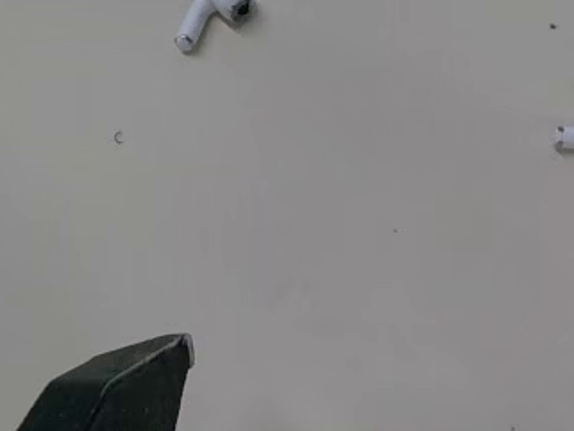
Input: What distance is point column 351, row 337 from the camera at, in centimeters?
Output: approx. 16.4 cm
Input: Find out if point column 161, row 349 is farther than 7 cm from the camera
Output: yes
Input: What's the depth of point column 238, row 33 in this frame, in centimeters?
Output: approx. 23.0 cm
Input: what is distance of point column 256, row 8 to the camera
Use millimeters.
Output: approx. 235 mm
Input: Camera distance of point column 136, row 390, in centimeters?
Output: approx. 8.2 cm
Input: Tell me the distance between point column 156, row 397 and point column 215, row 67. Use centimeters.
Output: approx. 15.0 cm
